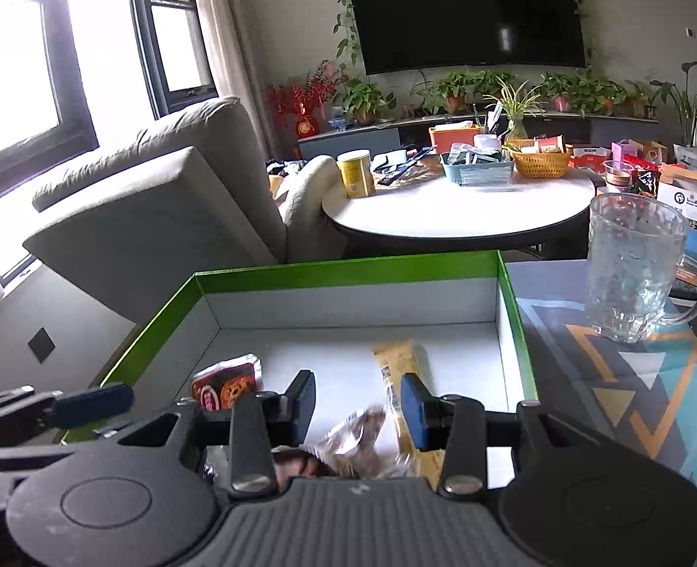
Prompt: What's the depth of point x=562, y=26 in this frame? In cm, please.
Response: I'd estimate 168.1 centimeters.

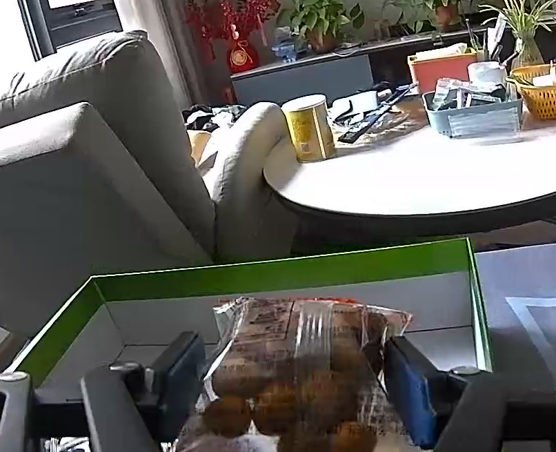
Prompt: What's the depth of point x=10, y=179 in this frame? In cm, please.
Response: I'd estimate 57.8 centimeters.

